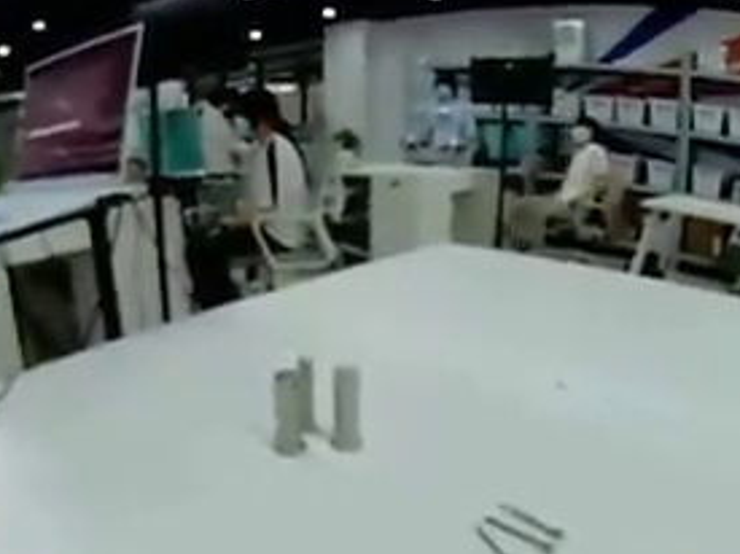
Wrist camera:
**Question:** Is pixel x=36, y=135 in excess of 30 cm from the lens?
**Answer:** yes

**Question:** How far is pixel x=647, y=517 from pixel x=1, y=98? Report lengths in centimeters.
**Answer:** about 576.3 cm

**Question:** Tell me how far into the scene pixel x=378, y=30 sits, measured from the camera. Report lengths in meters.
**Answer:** about 6.208 m

